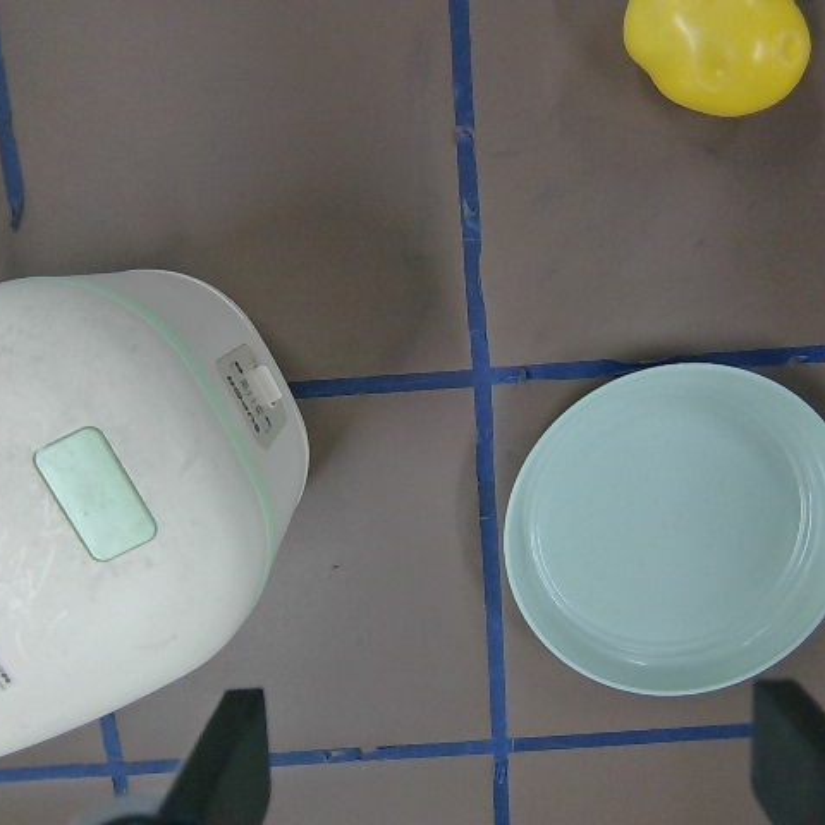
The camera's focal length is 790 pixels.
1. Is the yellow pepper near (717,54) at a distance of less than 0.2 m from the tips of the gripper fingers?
No.
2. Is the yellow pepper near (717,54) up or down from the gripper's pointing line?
Up.
